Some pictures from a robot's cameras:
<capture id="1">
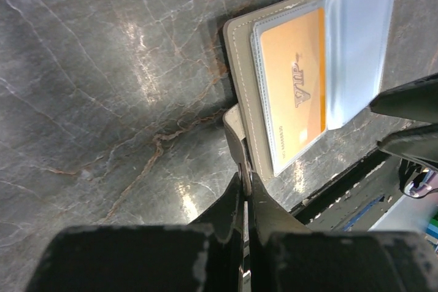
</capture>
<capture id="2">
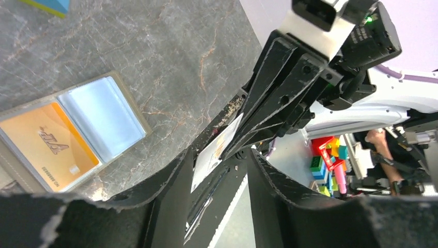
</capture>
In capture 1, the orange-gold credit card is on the right.
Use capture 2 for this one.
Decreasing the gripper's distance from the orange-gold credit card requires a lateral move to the left.
